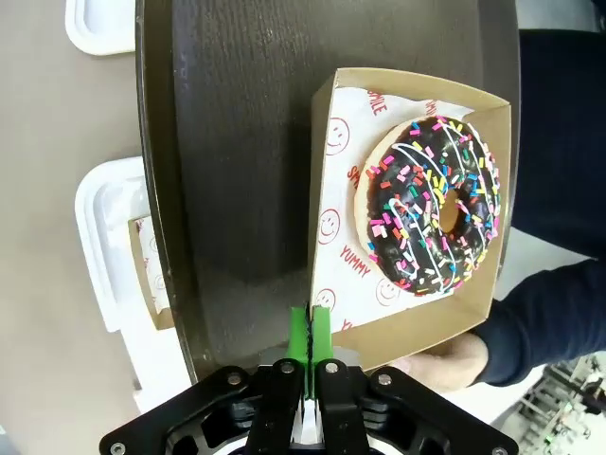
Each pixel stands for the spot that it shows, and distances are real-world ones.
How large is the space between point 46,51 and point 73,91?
5.7 centimetres

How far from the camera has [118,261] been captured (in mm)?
331

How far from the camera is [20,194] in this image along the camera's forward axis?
0.269m

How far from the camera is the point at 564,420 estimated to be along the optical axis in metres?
4.016

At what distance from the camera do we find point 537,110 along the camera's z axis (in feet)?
1.246

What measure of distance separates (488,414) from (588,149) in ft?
3.872

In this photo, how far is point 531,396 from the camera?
16.180 feet

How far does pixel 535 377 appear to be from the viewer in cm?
129.6

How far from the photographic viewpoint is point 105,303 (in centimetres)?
32.0

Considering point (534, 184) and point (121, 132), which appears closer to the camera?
point (121, 132)

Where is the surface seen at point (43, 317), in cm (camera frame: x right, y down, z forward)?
(-30.5, 9.6, 31.2)

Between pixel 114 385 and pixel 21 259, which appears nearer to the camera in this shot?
pixel 21 259

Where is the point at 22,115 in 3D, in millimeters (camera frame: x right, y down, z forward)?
(-283, -120, 247)

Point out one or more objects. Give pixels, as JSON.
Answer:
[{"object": "dark brown tray", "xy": [227, 142]}, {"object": "cardboard box", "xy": [346, 104]}]

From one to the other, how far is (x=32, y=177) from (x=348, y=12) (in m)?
0.329

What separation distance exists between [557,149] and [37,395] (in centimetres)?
78.4

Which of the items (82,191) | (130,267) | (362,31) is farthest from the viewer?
(130,267)

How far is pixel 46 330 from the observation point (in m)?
0.318
